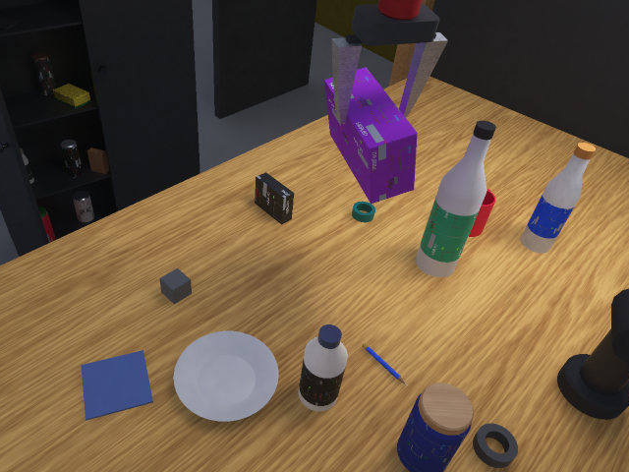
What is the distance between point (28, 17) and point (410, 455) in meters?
1.586

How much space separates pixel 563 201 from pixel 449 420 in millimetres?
552

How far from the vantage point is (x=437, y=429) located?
61.6 cm

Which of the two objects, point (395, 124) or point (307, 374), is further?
point (307, 374)

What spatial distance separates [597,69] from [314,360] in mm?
1144

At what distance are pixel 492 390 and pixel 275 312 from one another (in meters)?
0.363

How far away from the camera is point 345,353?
2.292 feet

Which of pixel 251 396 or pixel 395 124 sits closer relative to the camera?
pixel 395 124

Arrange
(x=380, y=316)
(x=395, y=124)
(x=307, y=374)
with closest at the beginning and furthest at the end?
(x=395, y=124) < (x=307, y=374) < (x=380, y=316)

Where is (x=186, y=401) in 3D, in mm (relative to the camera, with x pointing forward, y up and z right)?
(712, -232, -180)

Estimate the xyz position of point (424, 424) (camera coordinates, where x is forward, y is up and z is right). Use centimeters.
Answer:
(62.9, -22.7, 13.2)

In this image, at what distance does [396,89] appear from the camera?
1.577 metres

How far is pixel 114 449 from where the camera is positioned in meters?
0.669

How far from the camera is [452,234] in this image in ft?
2.999

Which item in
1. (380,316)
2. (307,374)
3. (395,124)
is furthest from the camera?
(380,316)

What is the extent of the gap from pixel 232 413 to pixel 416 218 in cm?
59.1

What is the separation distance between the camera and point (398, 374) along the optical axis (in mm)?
805

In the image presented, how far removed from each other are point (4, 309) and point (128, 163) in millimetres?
1145

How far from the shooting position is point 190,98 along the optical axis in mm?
1889

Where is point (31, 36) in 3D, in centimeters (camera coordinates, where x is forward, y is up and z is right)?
(162.1, 64.9, -92.0)

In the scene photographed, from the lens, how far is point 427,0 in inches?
69.78

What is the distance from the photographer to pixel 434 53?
0.643 meters
